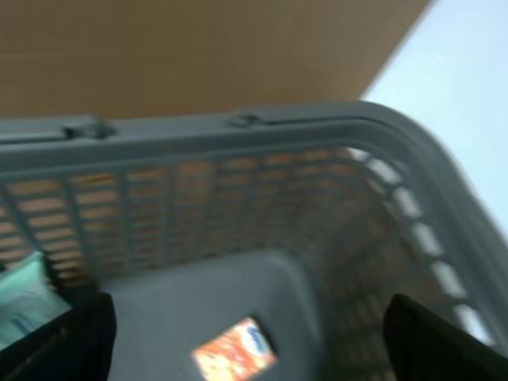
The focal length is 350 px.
Input: Estimate the camera's range to the pale green packet @ (14, 303). Roughly is fine.
Output: 286 millimeters.
Input: Does the pale green packet @ (14, 303) lie left or right of the jaws?
Output: Left.
